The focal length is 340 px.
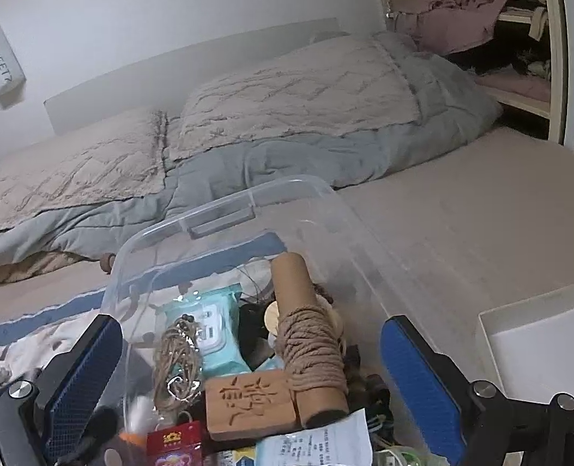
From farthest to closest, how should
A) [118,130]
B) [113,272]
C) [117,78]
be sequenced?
[117,78] → [118,130] → [113,272]

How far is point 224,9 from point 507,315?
1222 mm

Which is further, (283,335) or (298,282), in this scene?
(298,282)

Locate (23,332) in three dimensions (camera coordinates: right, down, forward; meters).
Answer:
(-0.566, 0.223, 0.542)

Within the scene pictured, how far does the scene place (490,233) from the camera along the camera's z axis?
1.816 feet

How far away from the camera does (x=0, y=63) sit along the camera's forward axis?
71.7 cm

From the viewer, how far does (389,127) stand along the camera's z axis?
0.829m

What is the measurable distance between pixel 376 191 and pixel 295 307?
51.4 centimetres

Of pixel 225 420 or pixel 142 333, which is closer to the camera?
pixel 225 420

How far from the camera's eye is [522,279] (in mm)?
448

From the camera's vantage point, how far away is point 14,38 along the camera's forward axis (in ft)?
2.492

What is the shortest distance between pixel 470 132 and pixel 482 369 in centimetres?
70.0

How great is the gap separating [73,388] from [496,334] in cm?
48.4

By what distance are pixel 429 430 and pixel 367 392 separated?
0.721 feet

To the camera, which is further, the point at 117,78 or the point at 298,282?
the point at 117,78

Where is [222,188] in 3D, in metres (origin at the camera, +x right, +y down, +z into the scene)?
(-0.153, -0.106, 0.781)

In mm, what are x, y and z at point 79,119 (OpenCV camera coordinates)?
(-750, -418, 1008)

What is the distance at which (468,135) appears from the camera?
82.2 cm

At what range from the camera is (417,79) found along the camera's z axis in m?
0.846

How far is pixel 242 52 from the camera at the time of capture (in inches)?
42.98

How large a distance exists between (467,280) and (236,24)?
1.107 metres

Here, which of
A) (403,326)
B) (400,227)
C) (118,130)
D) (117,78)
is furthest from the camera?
(117,78)

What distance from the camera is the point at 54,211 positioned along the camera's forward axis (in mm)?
716
